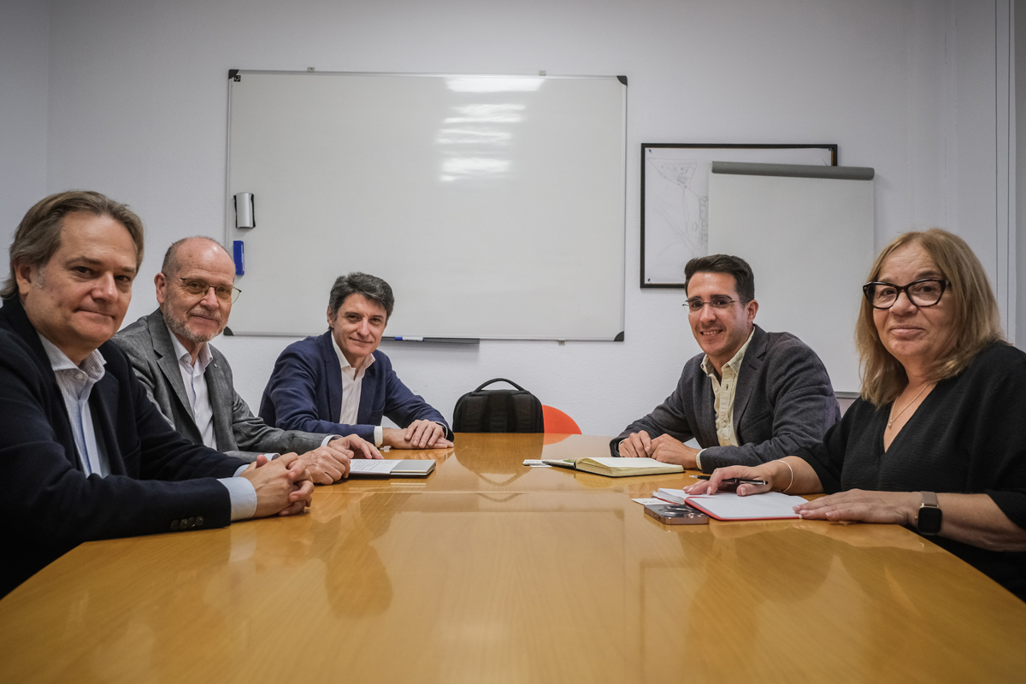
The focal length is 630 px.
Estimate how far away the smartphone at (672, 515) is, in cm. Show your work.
Edge pixels: (646, 514), (705, 514)
Physical span across the view ≈ 11.3 cm
Span in pixels = 705 − 646 = 59 px
Distance from the camera = focal length × physical span / span in pixels = 630 × 11.3 / 59 = 120.7 cm
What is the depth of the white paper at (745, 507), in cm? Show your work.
Edge pixels: (685, 503), (807, 501)
Physical span across the view ≈ 25.3 cm
Span in pixels = √((807 − 685)² + (503 − 501)²) = 122 px
Distance from the camera = focal length × physical span / span in pixels = 630 × 25.3 / 122 = 130.6 cm
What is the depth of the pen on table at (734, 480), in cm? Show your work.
Edge pixels: (690, 477), (768, 482)
Physical span across the view ≈ 18.1 cm
Span in pixels = √((768 − 690)² + (482 − 477)²) = 78 px
Distance from the camera = focal length × physical span / span in pixels = 630 × 18.1 / 78 = 146.2 cm
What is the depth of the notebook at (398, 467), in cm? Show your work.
Edge pixels: (350, 467), (435, 468)
Physical span across the view ≈ 23.0 cm
Span in pixels = √((435 − 350)² + (468 − 467)²) = 85 px
Distance from the camera = focal length × physical span / span in pixels = 630 × 23.0 / 85 = 170.5 cm
